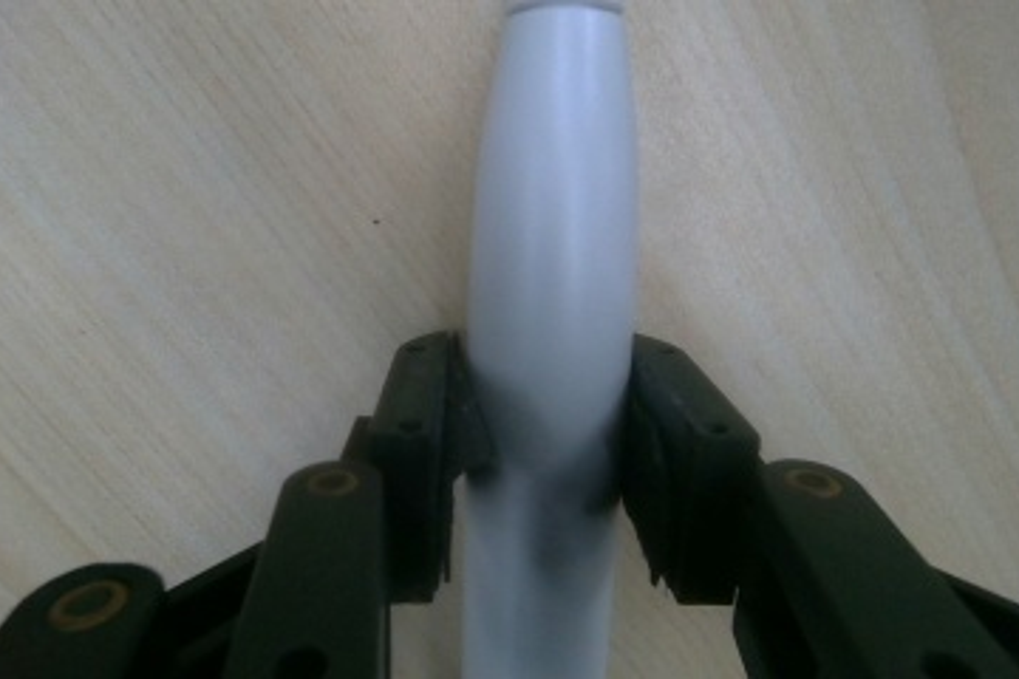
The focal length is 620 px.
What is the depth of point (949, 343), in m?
0.11
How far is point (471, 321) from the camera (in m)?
0.09
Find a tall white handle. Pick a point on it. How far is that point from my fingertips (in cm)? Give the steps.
Where the fingertips would meet: at (525, 386), depth ~ 11.2 cm
Tall white handle: at (556, 210), depth ~ 8.1 cm
Ahead = object depth - fingertip depth = 8.1 - 11.2 = -3.1 cm
Right of the fingertips ~ 0.2 cm
Down from the fingertips ~ -2.5 cm
Total distance = sqrt(ahead**2 + right**2 + down**2) = sqrt((-3.1)**2 + 0.2**2 + (-2.5)**2) = 4.0 cm
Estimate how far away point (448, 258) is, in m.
0.11
